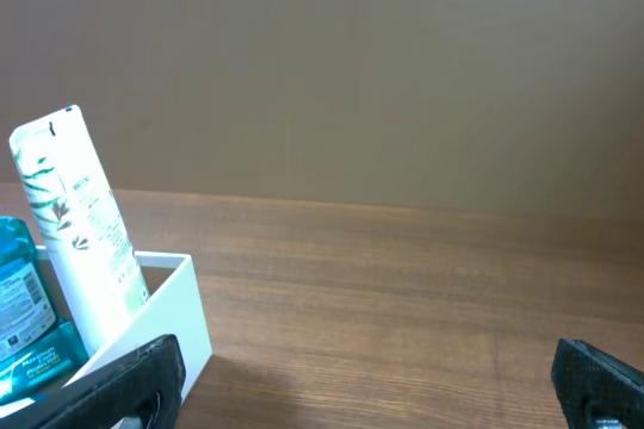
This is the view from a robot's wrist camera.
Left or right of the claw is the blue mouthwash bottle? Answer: left
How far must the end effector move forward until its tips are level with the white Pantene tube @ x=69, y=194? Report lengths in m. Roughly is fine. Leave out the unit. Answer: 0.13
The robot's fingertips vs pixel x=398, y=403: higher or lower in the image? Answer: higher
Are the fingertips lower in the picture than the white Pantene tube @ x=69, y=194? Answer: yes
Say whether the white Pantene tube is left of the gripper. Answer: yes
